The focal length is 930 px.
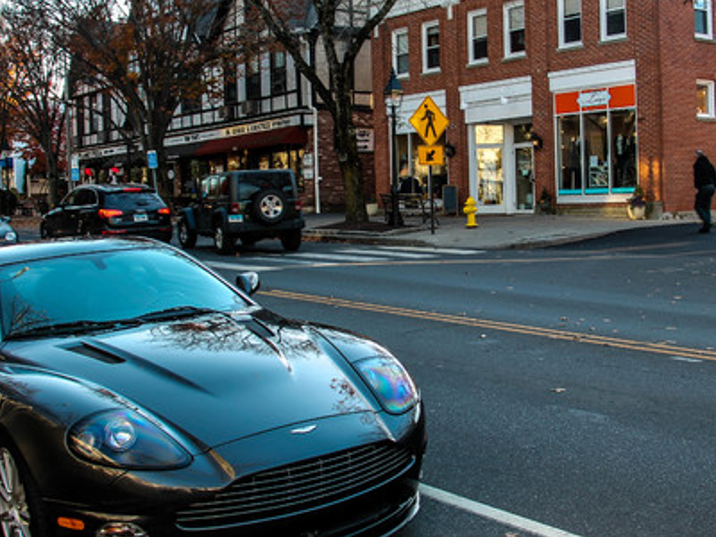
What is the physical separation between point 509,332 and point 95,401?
21.4 ft

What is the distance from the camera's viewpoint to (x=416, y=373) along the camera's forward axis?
777cm

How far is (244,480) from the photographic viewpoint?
3504mm

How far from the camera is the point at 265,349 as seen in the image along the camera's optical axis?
14.4ft

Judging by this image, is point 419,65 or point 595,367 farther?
point 419,65

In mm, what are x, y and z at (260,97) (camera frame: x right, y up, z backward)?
(-4529, 7950, -43389)

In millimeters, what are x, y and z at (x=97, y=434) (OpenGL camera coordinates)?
(-1008, -641, -3624)

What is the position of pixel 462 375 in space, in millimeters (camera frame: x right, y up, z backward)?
(870, -884, -7687)

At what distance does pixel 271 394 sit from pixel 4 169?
7417 centimetres

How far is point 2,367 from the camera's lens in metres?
4.36

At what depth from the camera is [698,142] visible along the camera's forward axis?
27.8 metres

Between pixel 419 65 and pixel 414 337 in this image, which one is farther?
pixel 419 65

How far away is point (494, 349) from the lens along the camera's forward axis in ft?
28.7

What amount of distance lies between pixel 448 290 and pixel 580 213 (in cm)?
1637

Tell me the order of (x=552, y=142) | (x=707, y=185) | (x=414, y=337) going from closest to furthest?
(x=414, y=337), (x=707, y=185), (x=552, y=142)

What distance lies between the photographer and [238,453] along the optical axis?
11.7 ft

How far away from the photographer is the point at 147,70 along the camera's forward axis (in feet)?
106

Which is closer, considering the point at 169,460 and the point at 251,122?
the point at 169,460

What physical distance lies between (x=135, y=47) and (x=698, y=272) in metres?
22.2

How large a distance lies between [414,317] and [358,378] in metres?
6.67

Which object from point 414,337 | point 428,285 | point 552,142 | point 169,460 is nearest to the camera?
point 169,460

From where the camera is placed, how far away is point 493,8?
31.3 metres

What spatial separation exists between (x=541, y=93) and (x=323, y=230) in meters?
8.55
